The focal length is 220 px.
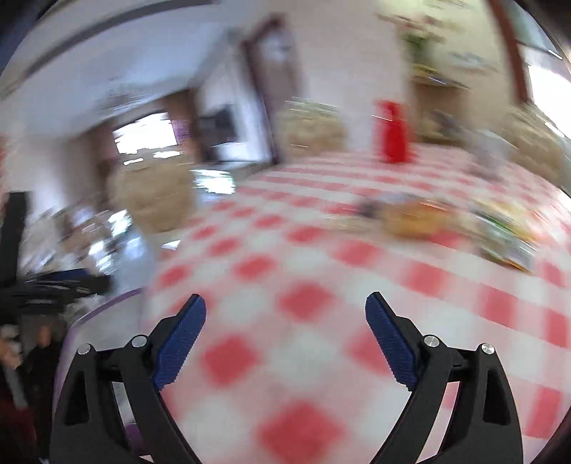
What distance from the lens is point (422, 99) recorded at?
106.4 centimetres

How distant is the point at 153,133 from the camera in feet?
13.137

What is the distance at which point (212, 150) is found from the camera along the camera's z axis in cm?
444.2

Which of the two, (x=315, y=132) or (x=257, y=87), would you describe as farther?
(x=257, y=87)

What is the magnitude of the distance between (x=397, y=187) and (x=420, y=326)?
41.1 centimetres

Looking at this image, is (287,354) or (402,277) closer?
(287,354)

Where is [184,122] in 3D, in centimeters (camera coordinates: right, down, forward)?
(-243.2, -274.4, 430.1)

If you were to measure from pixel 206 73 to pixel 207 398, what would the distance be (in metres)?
4.498

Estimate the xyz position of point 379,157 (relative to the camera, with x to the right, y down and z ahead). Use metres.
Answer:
(0.351, -0.304, 0.744)

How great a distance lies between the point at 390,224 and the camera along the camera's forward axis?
324 millimetres

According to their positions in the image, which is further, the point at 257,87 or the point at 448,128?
the point at 257,87

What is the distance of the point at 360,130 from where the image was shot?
144.7 cm

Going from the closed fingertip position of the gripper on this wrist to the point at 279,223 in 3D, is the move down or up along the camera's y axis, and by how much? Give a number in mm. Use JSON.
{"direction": "up", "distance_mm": 66}

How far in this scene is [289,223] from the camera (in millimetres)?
450

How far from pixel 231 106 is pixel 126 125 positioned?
9.779 feet

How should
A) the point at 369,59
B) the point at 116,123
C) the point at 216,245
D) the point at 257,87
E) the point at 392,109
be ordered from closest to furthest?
1. the point at 216,245
2. the point at 392,109
3. the point at 369,59
4. the point at 257,87
5. the point at 116,123

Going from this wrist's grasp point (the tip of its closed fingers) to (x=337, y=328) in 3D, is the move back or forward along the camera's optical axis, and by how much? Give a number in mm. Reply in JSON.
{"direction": "forward", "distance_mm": 86}

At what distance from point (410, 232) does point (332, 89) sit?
63.99 inches

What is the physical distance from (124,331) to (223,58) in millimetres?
3561

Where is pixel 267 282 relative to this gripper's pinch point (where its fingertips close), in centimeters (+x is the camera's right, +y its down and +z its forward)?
(-2.8, 2.7, 17.4)

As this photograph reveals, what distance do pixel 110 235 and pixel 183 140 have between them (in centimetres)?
294.7

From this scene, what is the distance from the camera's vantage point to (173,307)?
0.292 meters

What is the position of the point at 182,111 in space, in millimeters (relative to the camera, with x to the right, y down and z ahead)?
(-2466, -2990, 4184)

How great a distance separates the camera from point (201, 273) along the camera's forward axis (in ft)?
1.165

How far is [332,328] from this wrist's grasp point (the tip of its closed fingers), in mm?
116

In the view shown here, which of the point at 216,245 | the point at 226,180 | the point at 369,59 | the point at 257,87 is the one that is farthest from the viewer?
the point at 226,180

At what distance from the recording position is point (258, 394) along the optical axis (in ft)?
0.539
